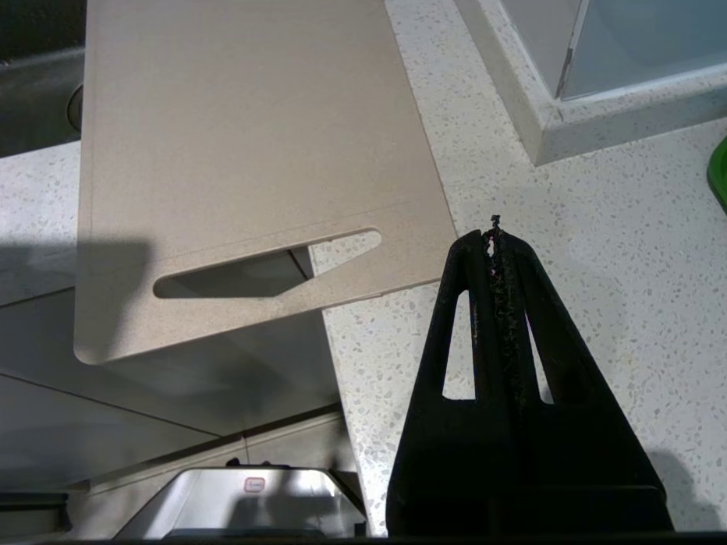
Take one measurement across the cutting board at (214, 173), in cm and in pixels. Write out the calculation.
Real span ≈ 25.1 cm
Edge pixels: (80, 173), (438, 173)
Span in pixels = 438 − 80 = 358 px
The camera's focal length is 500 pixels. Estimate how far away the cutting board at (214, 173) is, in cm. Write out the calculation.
Depth = focal length × real span ÷ span in pixels = 500 × 25.1 ÷ 358 = 35.1 cm
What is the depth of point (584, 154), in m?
0.36
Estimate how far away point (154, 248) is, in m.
0.33
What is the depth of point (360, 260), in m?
0.32
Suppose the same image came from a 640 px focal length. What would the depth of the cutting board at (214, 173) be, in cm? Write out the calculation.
Depth = focal length × real span ÷ span in pixels = 640 × 25.1 ÷ 358 = 44.9 cm
